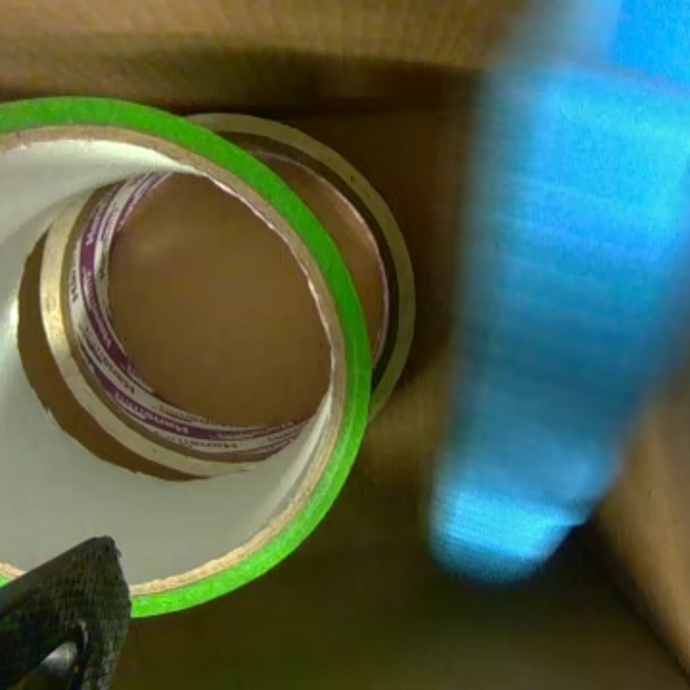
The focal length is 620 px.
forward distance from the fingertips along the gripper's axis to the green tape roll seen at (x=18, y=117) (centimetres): 3
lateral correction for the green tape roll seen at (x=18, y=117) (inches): left: 3
